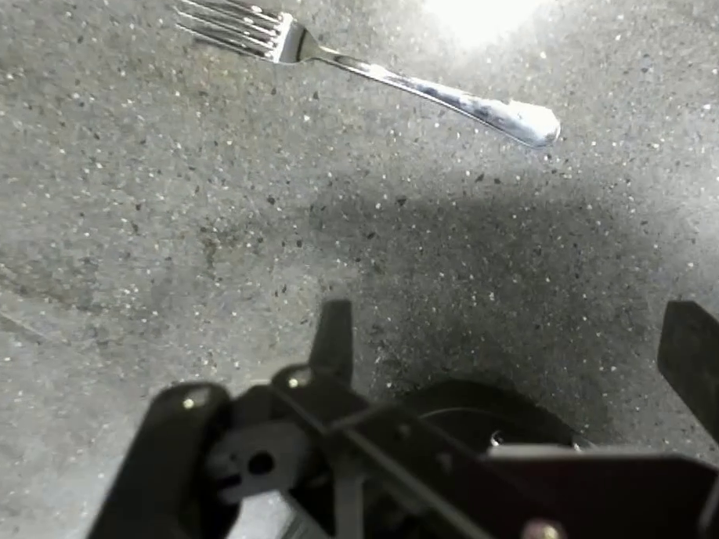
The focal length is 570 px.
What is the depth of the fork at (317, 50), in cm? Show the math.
True size ≈ 20.7 cm
Edge pixels: (177, 6), (561, 128)
Size in the image = sqrt((561 - 177)^2 + (128 - 6)^2) = 403 px
Distance = focal length * true size / size in the image = 570 * 20.7 / 403 = 29.3 cm
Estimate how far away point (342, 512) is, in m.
0.10
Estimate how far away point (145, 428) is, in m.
0.10
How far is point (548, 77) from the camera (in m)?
0.29
